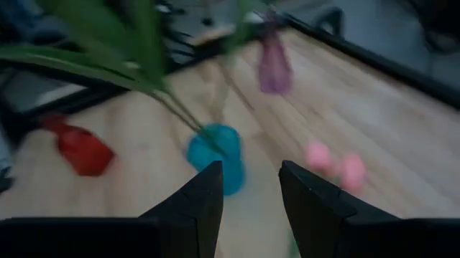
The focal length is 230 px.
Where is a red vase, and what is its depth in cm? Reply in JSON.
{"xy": [82, 149], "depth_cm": 36.7}
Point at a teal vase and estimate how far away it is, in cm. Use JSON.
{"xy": [202, 154], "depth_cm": 26.8}
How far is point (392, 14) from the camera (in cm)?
223.2
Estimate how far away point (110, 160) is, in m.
0.41
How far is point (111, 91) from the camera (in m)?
0.56
